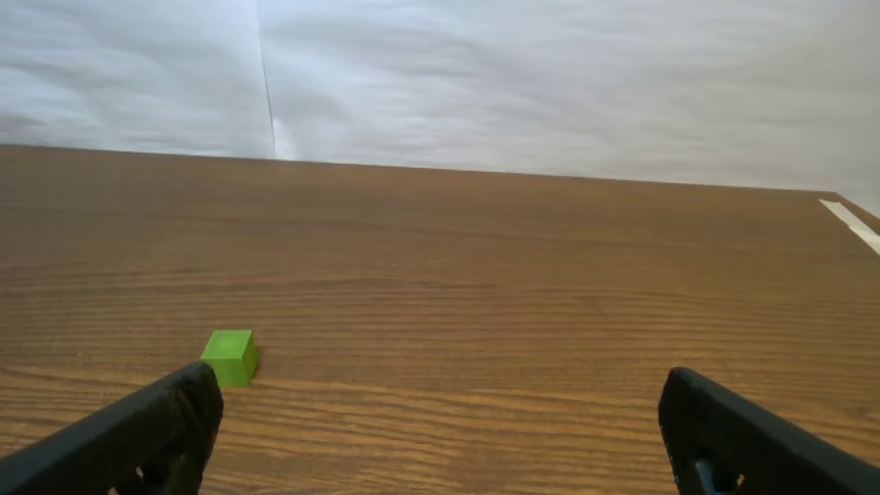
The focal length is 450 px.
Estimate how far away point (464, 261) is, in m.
0.446
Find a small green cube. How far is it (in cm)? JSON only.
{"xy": [230, 351], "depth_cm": 29.4}
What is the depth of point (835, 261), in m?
0.481
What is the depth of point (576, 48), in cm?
55.0
